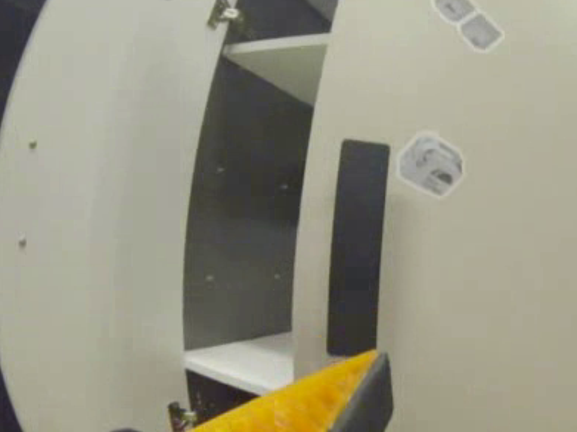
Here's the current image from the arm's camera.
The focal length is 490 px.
farther object (the spot at 452,114 | the spot at 180,145) ... the spot at 180,145
the spot at 282,316 depth ... 814 mm
the spot at 270,224 camera depth ... 771 mm
spatial distance the spot at 475,308 to the spot at 399,249 ... 79 mm
camera depth of the spot at 399,249 ... 356 mm
the spot at 230,280 camera depth ... 701 mm
estimated depth of the spot at 475,308 ... 336 mm
